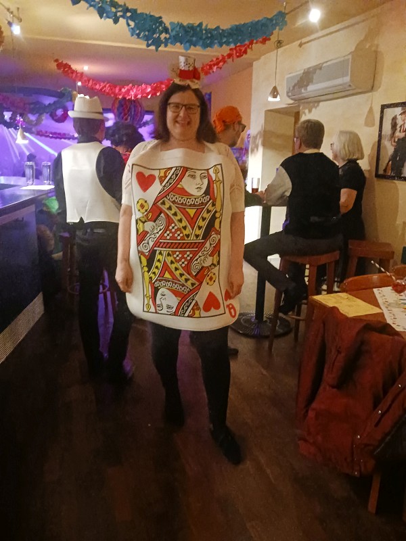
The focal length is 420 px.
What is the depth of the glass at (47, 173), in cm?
385.0
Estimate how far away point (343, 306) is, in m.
2.13
